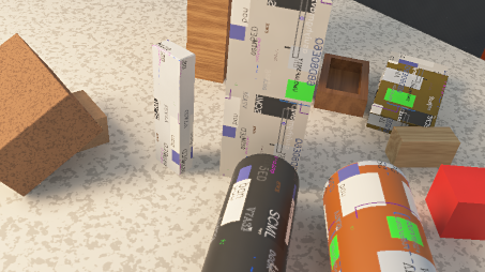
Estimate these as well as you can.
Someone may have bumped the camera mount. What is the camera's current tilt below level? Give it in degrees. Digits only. 37
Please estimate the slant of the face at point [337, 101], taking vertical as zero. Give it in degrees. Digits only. 1
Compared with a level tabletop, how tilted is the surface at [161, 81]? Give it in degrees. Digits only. 90
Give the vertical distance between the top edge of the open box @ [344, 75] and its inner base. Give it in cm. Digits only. 1.3
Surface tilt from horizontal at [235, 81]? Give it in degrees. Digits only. 90
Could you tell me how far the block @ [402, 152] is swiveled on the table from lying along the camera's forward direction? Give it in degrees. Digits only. 81
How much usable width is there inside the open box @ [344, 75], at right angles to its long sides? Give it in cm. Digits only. 3.7
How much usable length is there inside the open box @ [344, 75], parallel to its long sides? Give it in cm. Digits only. 7.2
